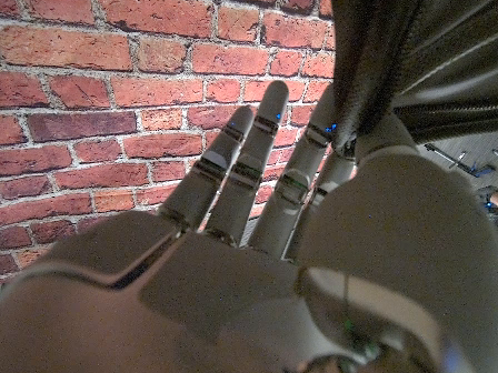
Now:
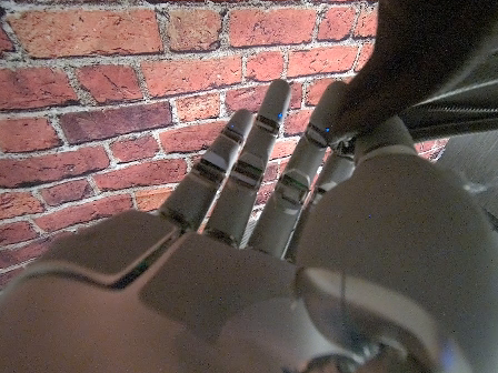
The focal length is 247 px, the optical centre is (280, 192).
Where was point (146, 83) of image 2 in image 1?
[114, 95]
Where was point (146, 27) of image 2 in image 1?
[118, 49]
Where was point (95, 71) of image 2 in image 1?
[67, 80]
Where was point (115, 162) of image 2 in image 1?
[77, 162]
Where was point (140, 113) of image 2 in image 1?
[106, 120]
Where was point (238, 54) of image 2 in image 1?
[200, 79]
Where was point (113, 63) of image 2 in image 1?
[85, 75]
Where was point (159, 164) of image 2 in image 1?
[121, 167]
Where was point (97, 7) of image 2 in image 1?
[75, 29]
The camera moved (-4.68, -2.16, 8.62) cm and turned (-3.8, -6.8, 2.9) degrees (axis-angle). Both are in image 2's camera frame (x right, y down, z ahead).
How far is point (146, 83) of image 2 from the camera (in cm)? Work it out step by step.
Same point in image 1: (114, 95)
Lens distortion: small, but non-square pixels can throw off triangulation
Depth ≈ 44.0 cm
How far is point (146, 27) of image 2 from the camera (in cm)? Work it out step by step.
Same point in image 1: (118, 49)
Lens distortion: small, but non-square pixels can throw off triangulation
Depth ≈ 39.0 cm
